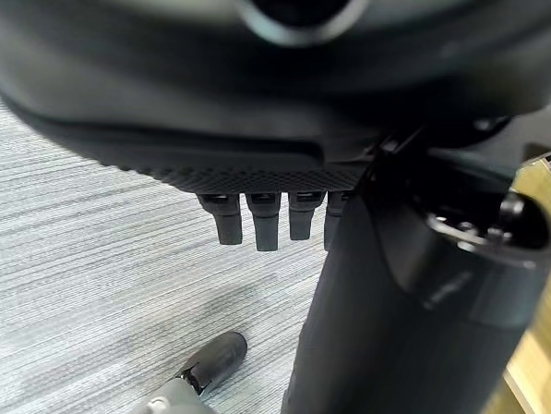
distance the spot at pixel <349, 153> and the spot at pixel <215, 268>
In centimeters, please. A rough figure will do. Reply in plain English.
The direct distance between the spot at pixel <349, 153> and the spot at pixel <215, 268> works out to 52cm.
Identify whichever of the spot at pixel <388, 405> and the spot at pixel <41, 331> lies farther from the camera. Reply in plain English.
Between the spot at pixel <388, 405> and the spot at pixel <41, 331>, the more distant from the lens is the spot at pixel <41, 331>.
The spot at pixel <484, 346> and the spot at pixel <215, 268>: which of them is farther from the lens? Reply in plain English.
Of the spot at pixel <484, 346> and the spot at pixel <215, 268>, the camera is farther from the spot at pixel <215, 268>.
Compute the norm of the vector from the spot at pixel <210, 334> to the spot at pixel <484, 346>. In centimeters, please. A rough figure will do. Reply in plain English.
A straight line from the spot at pixel <210, 334> to the spot at pixel <484, 346> would be 52cm long.
